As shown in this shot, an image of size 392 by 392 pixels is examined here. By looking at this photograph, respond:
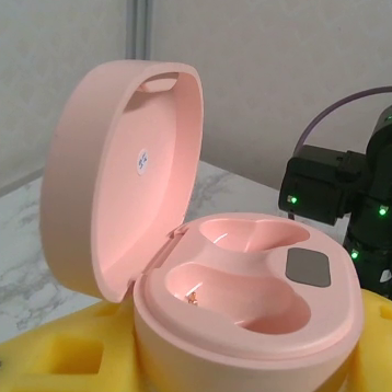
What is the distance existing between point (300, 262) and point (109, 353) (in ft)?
0.124

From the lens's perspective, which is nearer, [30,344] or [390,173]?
[30,344]

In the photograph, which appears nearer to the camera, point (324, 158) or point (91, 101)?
point (91, 101)

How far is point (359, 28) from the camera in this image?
2.091 ft

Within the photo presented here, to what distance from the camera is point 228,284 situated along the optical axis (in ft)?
0.256

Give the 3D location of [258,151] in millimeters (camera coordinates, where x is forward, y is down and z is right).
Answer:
(830, -86, 121)

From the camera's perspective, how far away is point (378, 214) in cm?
38.2

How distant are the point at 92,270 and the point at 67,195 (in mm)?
13

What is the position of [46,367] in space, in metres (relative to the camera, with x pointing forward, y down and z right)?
(0.069, 0.026, -0.023)

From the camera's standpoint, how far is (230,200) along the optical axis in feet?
2.349

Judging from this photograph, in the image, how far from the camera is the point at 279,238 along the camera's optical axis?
0.096m

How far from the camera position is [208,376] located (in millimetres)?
62

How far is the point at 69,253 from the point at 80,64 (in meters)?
0.736

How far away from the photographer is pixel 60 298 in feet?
1.673

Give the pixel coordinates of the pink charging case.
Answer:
[246, 329]

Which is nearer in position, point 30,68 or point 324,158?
point 324,158

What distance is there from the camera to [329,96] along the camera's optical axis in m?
0.710

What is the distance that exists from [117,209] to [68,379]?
3.7 centimetres
